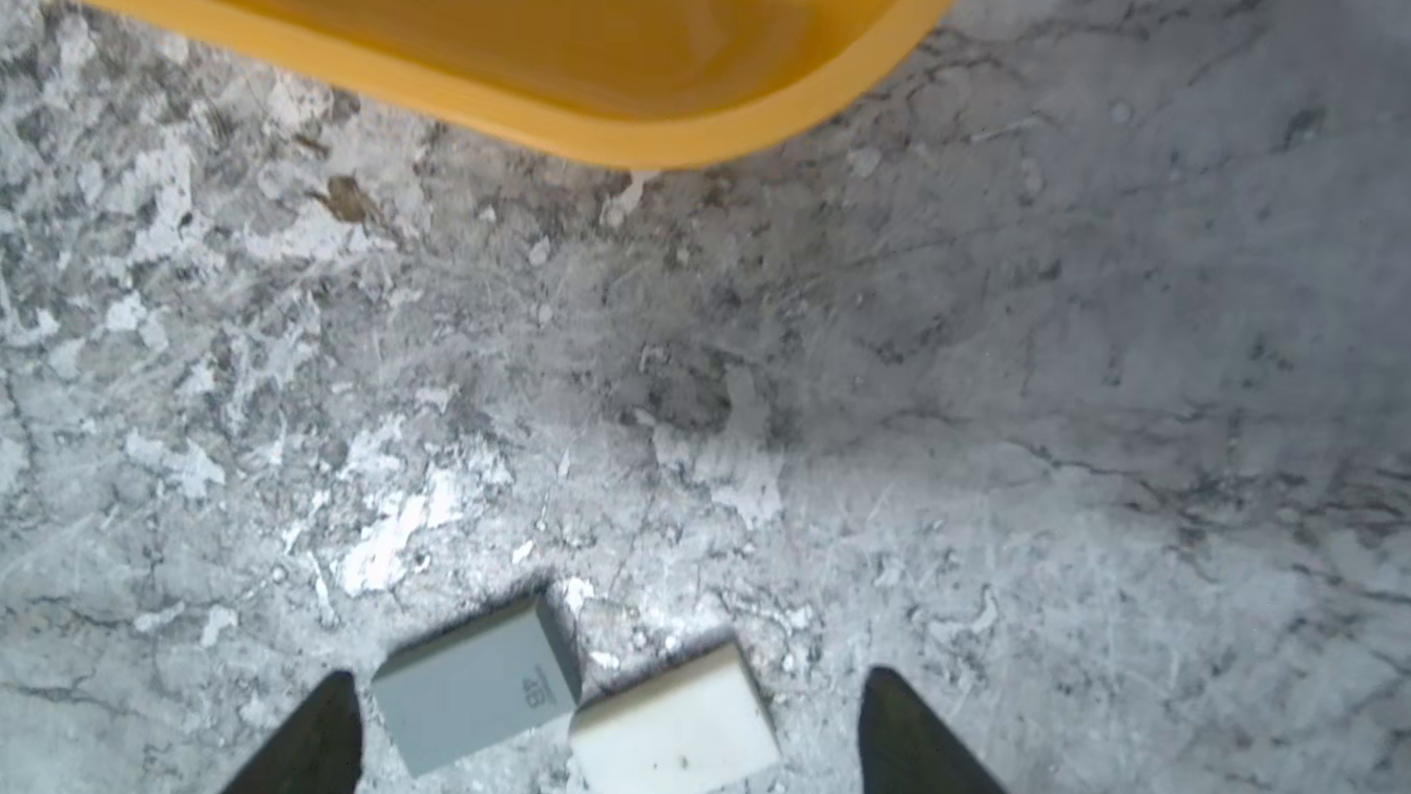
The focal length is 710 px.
> Is the small grey rectangular eraser located at <493, 678> closer to the image's left edge than to its right edge?
Yes
> To reach the small grey rectangular eraser located at <493, 678> from the image centre, should the gripper move away from or towards the image's left edge?
Towards
